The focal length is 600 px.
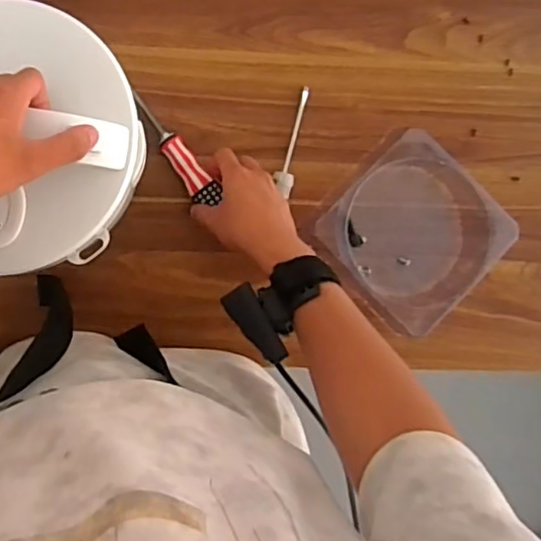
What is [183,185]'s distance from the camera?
2.014ft

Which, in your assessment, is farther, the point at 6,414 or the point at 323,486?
the point at 323,486

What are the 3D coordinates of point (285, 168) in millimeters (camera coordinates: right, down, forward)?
(15, -111, 643)

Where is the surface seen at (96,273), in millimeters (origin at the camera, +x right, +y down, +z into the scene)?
(-179, 3, 604)

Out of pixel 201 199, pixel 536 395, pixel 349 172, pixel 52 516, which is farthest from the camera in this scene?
pixel 536 395

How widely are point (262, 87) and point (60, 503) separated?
468 mm

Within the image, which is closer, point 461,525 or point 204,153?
point 461,525

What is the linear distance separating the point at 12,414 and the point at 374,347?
253 mm

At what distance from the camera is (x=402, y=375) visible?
1.485 feet

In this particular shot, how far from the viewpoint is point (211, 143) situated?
2.081 feet

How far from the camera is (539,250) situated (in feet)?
2.343

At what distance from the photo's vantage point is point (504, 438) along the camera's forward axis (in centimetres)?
167.2

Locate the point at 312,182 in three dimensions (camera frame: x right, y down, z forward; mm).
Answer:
(44, -96, 649)

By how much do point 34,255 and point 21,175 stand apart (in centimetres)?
8.5

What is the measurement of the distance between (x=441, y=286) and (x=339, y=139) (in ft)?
0.641

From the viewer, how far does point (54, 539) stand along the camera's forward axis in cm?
29.1

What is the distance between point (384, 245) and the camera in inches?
26.79

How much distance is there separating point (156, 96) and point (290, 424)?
350mm

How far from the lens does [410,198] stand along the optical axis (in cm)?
67.5

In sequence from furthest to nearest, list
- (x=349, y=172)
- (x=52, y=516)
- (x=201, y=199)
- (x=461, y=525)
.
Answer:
(x=349, y=172)
(x=201, y=199)
(x=461, y=525)
(x=52, y=516)

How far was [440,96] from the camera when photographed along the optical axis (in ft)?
2.261

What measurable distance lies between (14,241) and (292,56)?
384mm

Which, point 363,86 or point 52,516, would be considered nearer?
point 52,516
